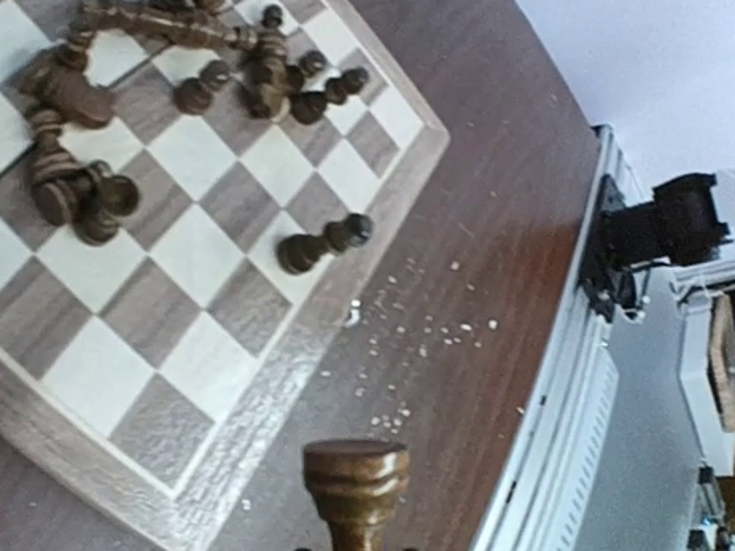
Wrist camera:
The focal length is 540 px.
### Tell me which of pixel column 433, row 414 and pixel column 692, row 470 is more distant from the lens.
pixel column 692, row 470

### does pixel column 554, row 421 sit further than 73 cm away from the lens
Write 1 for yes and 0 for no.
0

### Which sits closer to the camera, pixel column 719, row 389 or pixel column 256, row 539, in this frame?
pixel column 256, row 539

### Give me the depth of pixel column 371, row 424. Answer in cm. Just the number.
27.4

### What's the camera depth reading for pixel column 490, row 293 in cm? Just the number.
37.5

